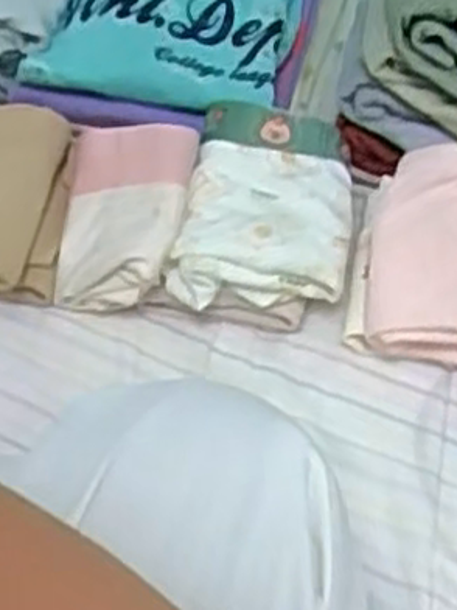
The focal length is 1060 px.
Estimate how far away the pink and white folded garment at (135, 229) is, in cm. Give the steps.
Endpoints: (139, 125), (111, 311)
Actual size ~ 10.1 cm
Apparent size = sqrt((139 - 111)**2 + (311 - 125)**2) = 188 px
Distance = focal length * actual size / apparent size = 1060 * 10.1 / 188 = 56.9 cm
